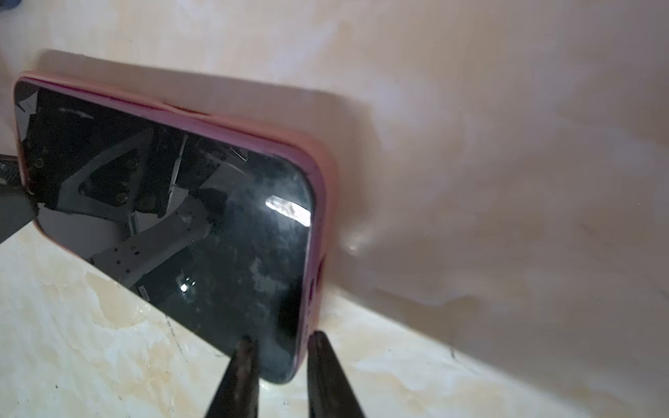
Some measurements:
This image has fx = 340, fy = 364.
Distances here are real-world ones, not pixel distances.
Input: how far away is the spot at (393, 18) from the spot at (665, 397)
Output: 9.9 centimeters
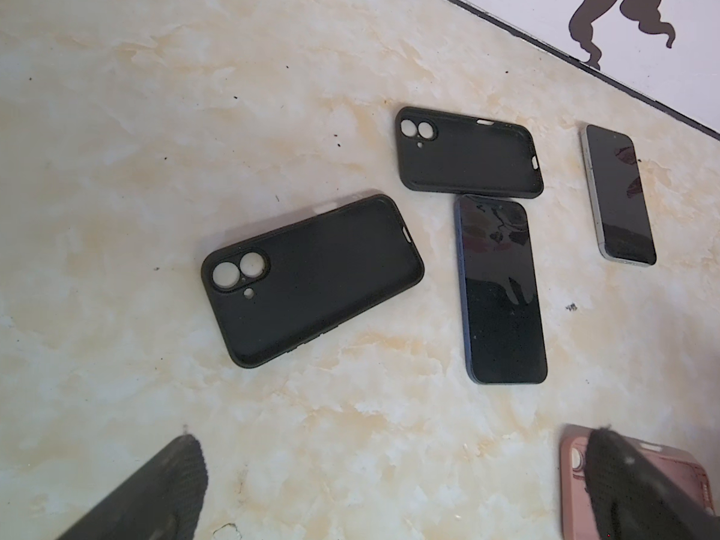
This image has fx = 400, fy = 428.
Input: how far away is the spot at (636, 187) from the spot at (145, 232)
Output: 46.6 centimeters
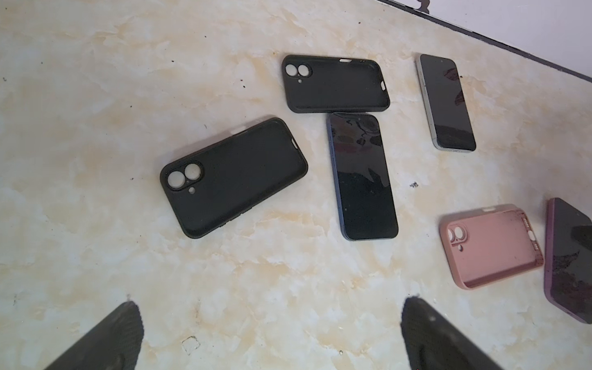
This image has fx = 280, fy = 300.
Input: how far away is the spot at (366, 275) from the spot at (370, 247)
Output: 2.9 centimeters
